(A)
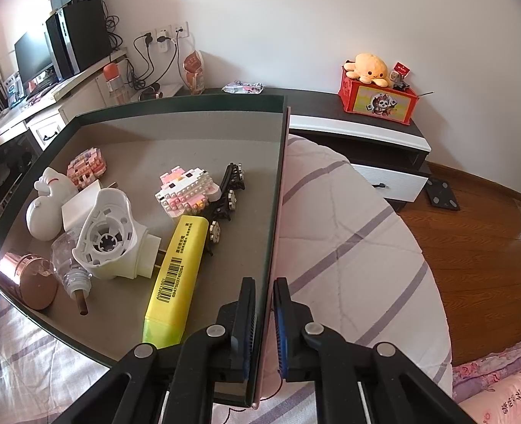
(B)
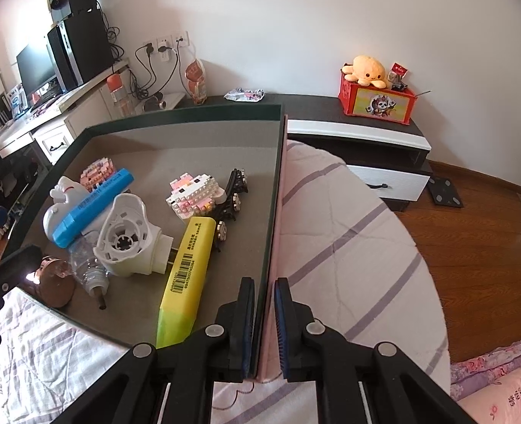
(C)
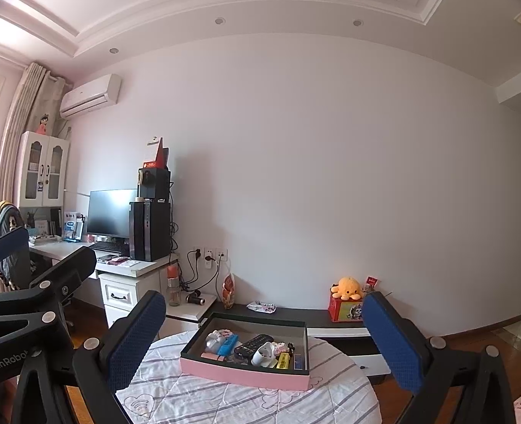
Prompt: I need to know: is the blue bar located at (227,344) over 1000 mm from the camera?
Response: no

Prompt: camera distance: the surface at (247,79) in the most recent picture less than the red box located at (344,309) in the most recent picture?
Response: no

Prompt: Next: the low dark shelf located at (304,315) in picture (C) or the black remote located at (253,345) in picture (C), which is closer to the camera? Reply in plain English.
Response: Between the low dark shelf located at (304,315) in picture (C) and the black remote located at (253,345) in picture (C), the one closer to the camera is the black remote.

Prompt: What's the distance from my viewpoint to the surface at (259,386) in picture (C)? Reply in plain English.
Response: The depth of the surface at (259,386) in picture (C) is 400 mm.

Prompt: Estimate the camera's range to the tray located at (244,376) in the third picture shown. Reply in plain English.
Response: The camera sees the tray located at (244,376) in the third picture shown at a depth of 404 mm.

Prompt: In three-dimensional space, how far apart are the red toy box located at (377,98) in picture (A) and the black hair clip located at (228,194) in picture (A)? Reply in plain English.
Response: Measured point to point, the red toy box located at (377,98) in picture (A) and the black hair clip located at (228,194) in picture (A) are 961 mm apart.

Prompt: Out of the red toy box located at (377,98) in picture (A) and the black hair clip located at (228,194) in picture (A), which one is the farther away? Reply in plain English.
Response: Of the red toy box located at (377,98) in picture (A) and the black hair clip located at (228,194) in picture (A), the more distant from the viewpoint is the red toy box.

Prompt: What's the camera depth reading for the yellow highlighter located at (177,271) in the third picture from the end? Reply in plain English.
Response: The depth at the yellow highlighter located at (177,271) in the third picture from the end is 134 mm.

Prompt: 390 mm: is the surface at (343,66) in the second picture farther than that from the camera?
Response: yes

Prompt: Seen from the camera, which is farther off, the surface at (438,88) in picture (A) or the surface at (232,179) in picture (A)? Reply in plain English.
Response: From the camera's viewpoint, the farther of the surface at (438,88) in picture (A) and the surface at (232,179) in picture (A) is the surface at (438,88) in picture (A).

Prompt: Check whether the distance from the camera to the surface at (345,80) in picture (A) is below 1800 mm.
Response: yes

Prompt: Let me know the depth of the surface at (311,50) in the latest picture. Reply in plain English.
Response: Seen from the camera, the surface at (311,50) in the latest picture lies at a depth of 1585 mm.

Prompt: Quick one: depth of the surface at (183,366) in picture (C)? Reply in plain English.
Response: The distance between the lens and the surface at (183,366) in picture (C) is 424 mm.

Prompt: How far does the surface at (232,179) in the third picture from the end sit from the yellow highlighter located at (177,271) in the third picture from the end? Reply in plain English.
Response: The distance from the yellow highlighter located at (177,271) in the third picture from the end to the surface at (232,179) in the third picture from the end is 89 mm.

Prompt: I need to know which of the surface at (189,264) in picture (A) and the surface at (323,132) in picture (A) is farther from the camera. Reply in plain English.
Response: Between the surface at (189,264) in picture (A) and the surface at (323,132) in picture (A), the more distant from the lens is the surface at (323,132) in picture (A).

